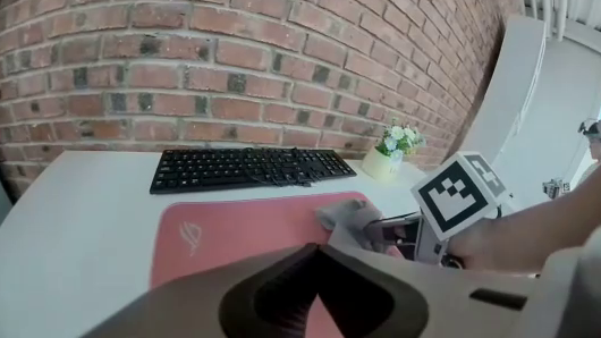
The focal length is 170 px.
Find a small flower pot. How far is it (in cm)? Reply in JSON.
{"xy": [382, 168], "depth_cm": 48.1}
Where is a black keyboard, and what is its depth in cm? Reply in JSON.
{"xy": [184, 170], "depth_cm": 26.3}
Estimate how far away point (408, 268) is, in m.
0.07
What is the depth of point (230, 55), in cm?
29.1
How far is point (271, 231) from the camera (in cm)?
24.2
